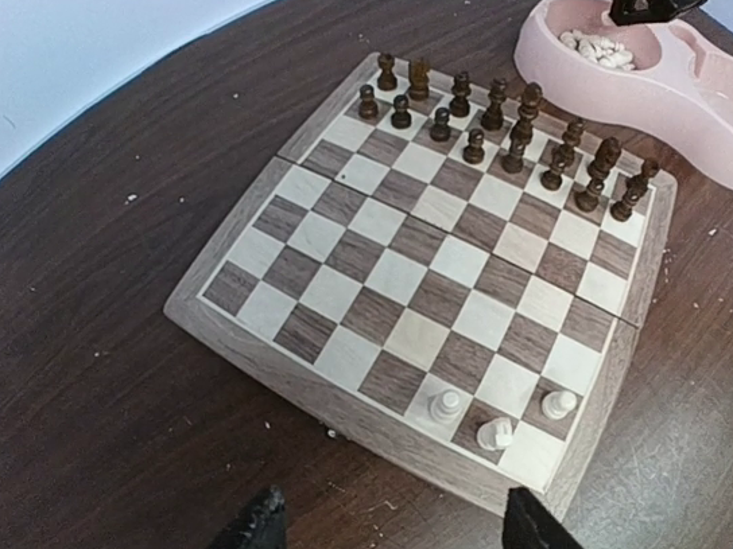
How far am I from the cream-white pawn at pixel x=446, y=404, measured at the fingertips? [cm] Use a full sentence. Right now, the cream-white pawn at pixel x=446, y=404 is 14.3 centimetres from the gripper tips.
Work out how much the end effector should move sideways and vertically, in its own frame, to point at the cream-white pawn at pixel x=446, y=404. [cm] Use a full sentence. Aligning the claw with the cream-white pawn at pixel x=446, y=404 in gripper coordinates takes 2.7 centimetres right and 7.1 centimetres down.
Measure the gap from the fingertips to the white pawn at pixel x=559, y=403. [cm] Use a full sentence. The white pawn at pixel x=559, y=403 lies roughly 16.4 centimetres from the fingertips.
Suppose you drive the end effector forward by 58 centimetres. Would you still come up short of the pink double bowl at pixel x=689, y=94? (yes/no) No
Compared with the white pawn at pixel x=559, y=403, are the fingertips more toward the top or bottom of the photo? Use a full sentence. The fingertips are closer to the bottom edge than the white pawn at pixel x=559, y=403.
